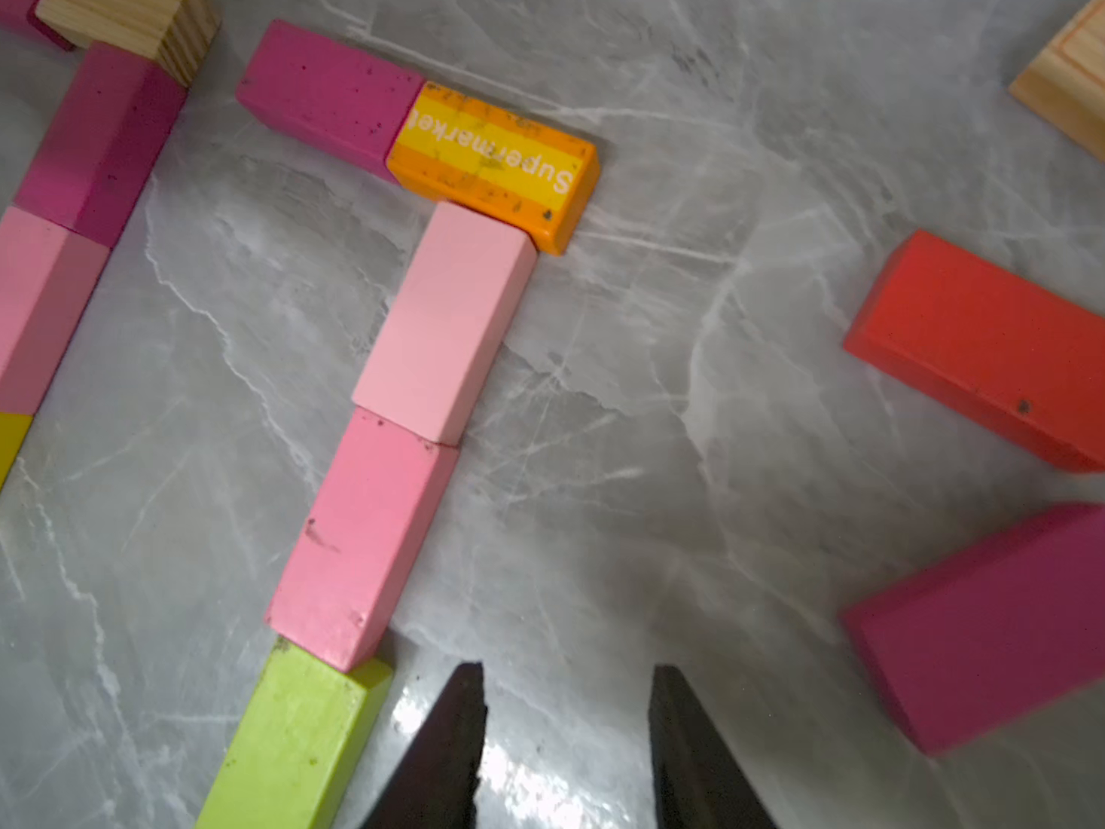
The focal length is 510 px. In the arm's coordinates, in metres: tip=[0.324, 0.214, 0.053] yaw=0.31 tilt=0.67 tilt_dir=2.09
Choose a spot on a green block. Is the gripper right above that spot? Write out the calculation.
Green block: pixel (286, 754)
Going straight down, the gripper lands at: (595, 637)
Gap right in the picture ≈ -0.079 m
Gap up in the picture ≈ -0.027 m
Picture right, in the arm's axes = (cos(yaw), sin(yaw)) = (cos(0.31), sin(0.31)) = (0.952, 0.305)
Picture up, in the arm's axes = (-sin(yaw), cos(yaw)) = (-0.305, 0.952)
Move = gap right * picture right + gap up * picture up = -0.079 * (0.952, 0.305) + (-0.027) * (-0.305, 0.952) = (-0.067, -0.050) m
Goal = tip + move = (0.324, 0.214) + (-0.067, -0.050) = (0.257, 0.164) m
Length of the move = sqrt((-0.067)^2 + (-0.050)^2) = 0.084 m
Lined up (within 0.02 m)? 0.084 >= 0.02, so no
